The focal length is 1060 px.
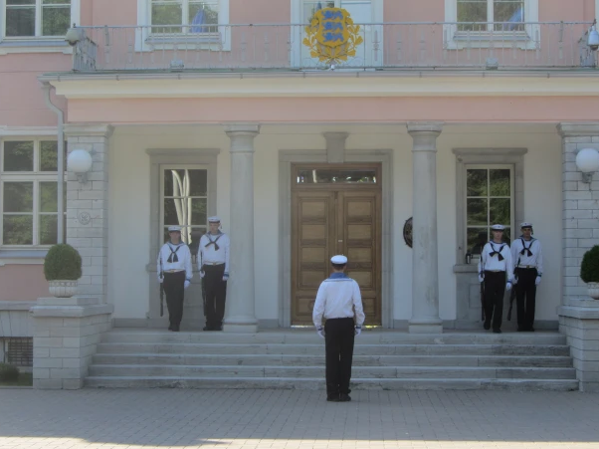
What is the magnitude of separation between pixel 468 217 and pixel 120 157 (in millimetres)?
5854

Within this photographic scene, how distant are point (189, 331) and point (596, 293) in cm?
617

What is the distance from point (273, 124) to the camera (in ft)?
52.2

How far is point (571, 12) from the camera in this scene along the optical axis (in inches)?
659

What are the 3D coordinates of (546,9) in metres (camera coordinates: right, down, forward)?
(3.93, -3.41, 16.77)

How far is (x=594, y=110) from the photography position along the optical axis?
15553 millimetres

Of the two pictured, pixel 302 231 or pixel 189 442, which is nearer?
pixel 189 442

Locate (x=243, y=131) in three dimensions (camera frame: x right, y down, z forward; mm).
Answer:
(-836, -1377, 15703)

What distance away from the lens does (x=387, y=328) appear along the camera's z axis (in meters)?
17.3

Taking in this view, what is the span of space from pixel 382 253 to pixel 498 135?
2.71m

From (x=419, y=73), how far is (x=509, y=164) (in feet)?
10.3

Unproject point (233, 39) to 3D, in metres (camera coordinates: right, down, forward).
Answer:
(-1.06, -2.96, 16.86)

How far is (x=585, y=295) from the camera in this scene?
15.5 m

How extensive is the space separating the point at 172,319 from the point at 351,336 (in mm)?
4001

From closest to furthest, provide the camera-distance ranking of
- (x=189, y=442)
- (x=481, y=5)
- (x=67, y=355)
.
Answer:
(x=189, y=442) < (x=67, y=355) < (x=481, y=5)

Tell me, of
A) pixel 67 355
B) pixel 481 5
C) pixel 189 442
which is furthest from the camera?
pixel 481 5

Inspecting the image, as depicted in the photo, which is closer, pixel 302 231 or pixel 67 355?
pixel 67 355

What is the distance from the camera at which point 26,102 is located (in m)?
17.2

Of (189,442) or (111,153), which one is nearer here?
(189,442)

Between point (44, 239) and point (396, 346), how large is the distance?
6.26 meters

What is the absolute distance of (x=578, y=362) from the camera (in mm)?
14499

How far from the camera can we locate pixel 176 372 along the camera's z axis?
48.1 ft

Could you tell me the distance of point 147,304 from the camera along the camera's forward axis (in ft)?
57.1
